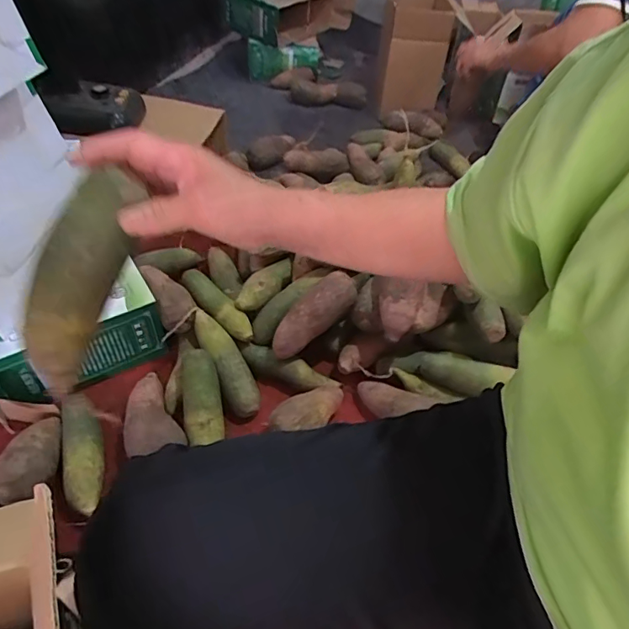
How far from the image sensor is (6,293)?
0.71 metres

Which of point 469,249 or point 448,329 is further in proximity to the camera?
point 448,329

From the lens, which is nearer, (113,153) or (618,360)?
(618,360)

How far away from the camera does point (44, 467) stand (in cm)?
67.3

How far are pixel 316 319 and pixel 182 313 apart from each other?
0.741 ft

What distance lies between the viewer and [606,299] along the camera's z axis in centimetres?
21.8

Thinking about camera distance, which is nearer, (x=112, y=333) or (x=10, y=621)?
(x=10, y=621)

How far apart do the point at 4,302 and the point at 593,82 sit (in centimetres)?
76.5

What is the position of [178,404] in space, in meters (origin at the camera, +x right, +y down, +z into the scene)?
(-0.223, 0.148, 0.797)

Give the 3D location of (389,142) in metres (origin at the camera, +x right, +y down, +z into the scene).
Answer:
(0.223, -0.511, 1.442)

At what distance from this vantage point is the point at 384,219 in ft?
1.29

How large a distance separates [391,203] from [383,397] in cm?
46.6

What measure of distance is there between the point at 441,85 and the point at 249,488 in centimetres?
187.2

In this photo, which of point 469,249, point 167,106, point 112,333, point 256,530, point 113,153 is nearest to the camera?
point 256,530

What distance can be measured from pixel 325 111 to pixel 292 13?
0.41 metres

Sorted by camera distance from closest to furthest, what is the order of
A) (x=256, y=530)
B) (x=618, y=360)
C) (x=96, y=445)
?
(x=618, y=360), (x=256, y=530), (x=96, y=445)

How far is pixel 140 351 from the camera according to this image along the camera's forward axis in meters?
0.86

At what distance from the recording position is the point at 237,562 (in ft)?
0.87

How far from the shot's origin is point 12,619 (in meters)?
0.33

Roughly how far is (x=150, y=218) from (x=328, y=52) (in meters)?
1.96

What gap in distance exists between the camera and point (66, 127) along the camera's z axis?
1.04 m

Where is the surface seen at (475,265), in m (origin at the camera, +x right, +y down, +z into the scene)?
(0.122, -0.037, 0.368)

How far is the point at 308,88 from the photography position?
5.720ft
